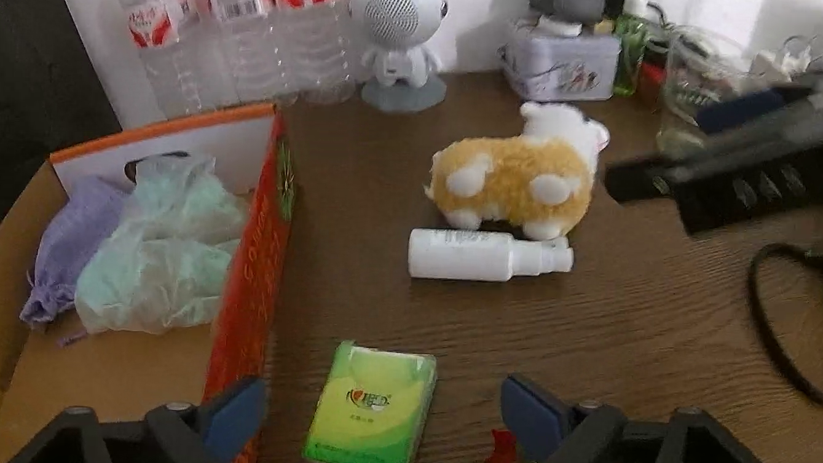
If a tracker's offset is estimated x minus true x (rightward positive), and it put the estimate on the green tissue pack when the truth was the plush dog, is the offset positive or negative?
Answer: Negative.
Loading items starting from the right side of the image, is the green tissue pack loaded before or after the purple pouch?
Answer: Before.
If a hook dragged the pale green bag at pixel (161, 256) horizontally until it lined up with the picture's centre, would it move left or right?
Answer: Right.
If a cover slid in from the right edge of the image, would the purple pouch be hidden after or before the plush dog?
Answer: After.
